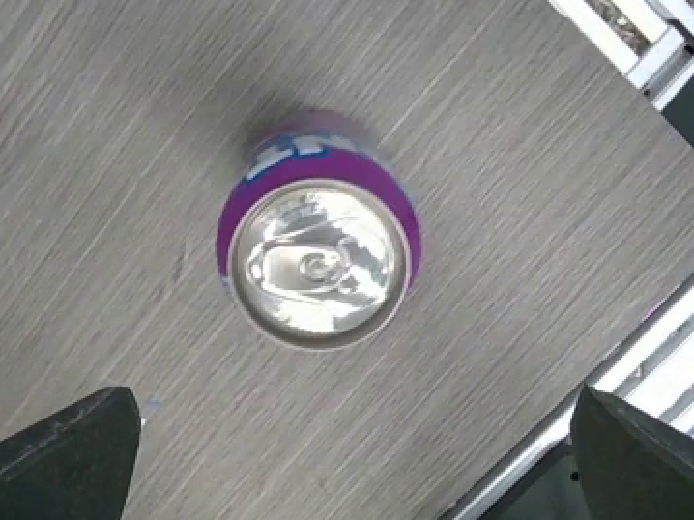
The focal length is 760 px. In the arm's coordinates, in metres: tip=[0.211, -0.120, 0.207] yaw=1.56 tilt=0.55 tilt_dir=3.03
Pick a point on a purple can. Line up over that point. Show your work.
Purple can: at (321, 252)
Where the gripper would land: (339, 279)
Offset right in the image ≈ -0.006 m
Offset up in the image ≈ 0.009 m
Image right, in the arm's axes = (cos(yaw), sin(yaw)) = (cos(1.56), sin(1.56)) = (0.011, 1.000)
Image up, in the arm's axes = (-sin(yaw), cos(yaw)) = (-1.000, 0.011)
Move = offset right × image right + offset up × image up = -0.006 × (0.011, 1.000) + 0.009 × (-1.000, 0.011) = (-0.009, -0.006) m
Goal = tip + move = (0.211, -0.120) + (-0.009, -0.006) = (0.202, -0.126) m
Length of the move = √((-0.009)² + (-0.006)²) = 0.011 m
Lined up already (within 0.02 m)? 0.011 < 0.02, so yes
